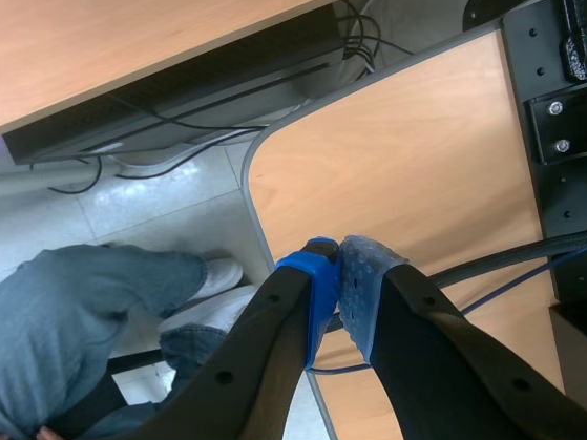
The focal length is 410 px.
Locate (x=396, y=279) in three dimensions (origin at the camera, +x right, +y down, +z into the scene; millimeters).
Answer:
(25, 15, 99)

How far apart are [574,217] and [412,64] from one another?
0.193m

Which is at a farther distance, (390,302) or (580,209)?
(580,209)

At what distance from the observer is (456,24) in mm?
1012

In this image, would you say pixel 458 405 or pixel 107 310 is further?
pixel 107 310

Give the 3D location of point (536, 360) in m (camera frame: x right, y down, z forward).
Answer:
(0.235, 0.136, 0.385)

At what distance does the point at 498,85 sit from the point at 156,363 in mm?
1241

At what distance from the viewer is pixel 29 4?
377mm

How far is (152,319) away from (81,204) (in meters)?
0.401

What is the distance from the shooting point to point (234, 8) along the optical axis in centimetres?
36.6

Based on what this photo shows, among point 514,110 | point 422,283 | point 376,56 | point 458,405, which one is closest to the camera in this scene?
point 458,405

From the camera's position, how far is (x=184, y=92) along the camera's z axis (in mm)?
551

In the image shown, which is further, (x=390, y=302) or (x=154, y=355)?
(x=154, y=355)

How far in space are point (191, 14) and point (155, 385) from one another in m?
1.215

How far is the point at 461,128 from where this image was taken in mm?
353

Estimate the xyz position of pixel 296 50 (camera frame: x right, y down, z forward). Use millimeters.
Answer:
(4, -210, 522)

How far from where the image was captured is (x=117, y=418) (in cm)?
80.6

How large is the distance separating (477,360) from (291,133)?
1.038ft

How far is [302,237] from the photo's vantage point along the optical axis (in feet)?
1.260

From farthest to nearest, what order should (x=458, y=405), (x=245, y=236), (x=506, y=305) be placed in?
(x=245, y=236), (x=506, y=305), (x=458, y=405)

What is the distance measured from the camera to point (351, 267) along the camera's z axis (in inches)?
4.73

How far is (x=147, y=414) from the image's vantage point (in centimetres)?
86.0

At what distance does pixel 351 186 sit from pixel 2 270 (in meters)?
1.318
